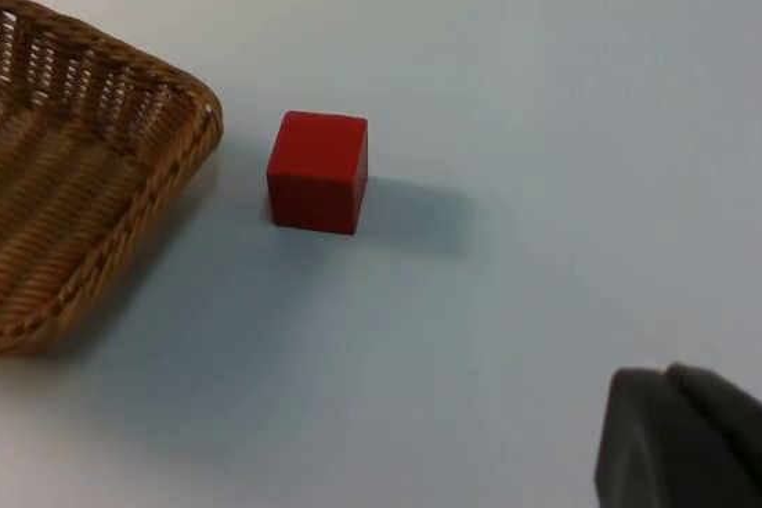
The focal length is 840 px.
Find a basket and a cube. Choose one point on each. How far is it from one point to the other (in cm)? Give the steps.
Basket: at (111, 245), depth ≈ 44.1 cm
Cube: at (318, 170), depth ≈ 46.1 cm
Offset in the image plane ≈ 11.5 cm
Depth offset = 46.1 - 44.1 = 2.0 cm
Total distance = sqrt(offset in the image plane^2 + depth offset^2) = sqrt(11.5^2 + 2.0^2) = 11.7 cm
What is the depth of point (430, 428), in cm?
41.7
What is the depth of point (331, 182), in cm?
45.9
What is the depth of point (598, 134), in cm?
54.5
